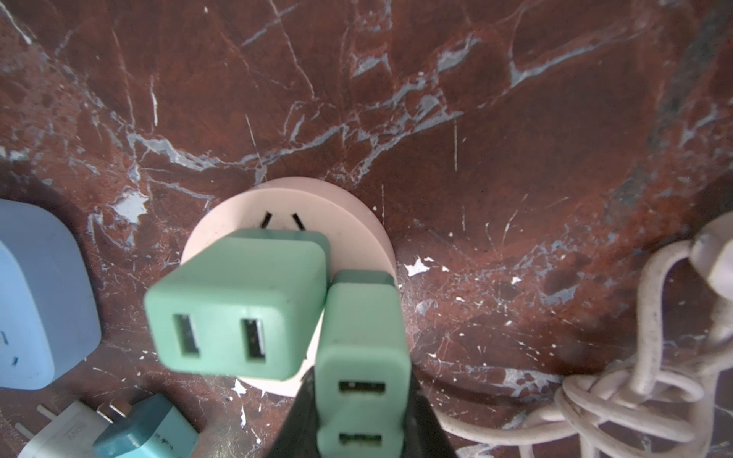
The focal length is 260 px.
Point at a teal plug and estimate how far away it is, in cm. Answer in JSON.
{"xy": [154, 433], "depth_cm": 16.4}
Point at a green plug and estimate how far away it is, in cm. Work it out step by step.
Pixel: (362, 357)
Endpoints: (315, 364), (410, 364)
Apparent span = 410 − 315 = 95 px
Physical span ≈ 2.5 cm
Depth = focal length × physical span / apparent span = 260 × 2.5 / 95 = 6.8 cm
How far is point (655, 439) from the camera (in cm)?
16.1
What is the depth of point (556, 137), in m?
0.114
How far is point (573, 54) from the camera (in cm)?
10.5
